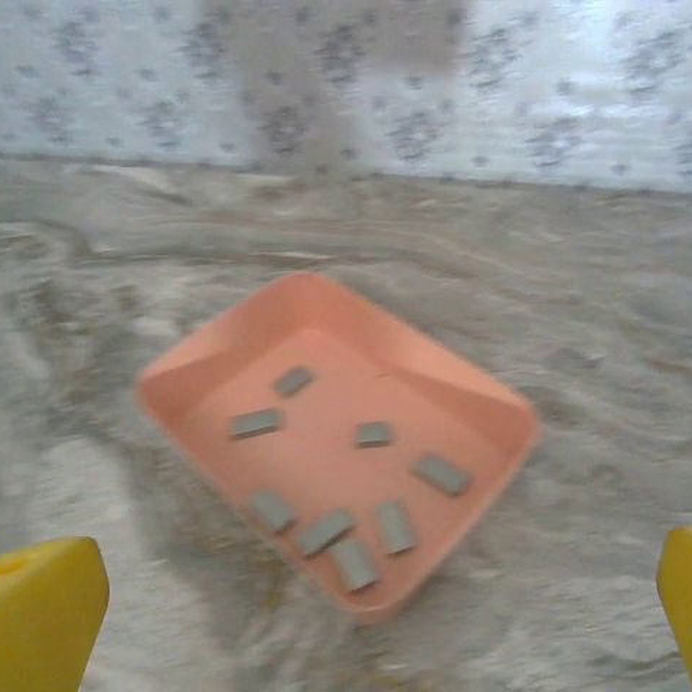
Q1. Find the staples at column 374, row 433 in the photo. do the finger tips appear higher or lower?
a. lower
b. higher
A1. a

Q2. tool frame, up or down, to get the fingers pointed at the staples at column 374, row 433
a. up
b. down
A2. b

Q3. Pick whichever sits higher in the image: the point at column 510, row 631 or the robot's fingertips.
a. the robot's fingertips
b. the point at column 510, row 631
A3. a

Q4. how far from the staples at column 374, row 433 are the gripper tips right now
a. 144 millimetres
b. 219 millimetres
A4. b

